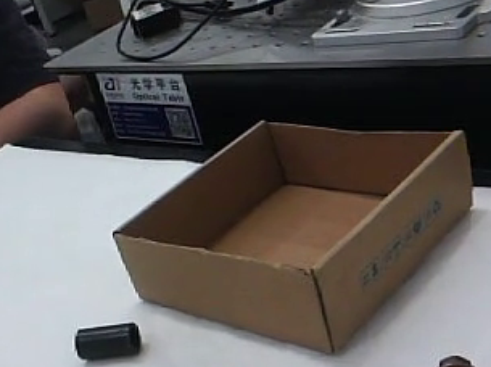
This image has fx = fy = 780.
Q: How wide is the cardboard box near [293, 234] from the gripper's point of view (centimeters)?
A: 17.9
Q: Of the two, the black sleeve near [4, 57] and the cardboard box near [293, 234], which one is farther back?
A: black sleeve
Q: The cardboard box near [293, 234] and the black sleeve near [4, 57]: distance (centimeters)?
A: 54.1
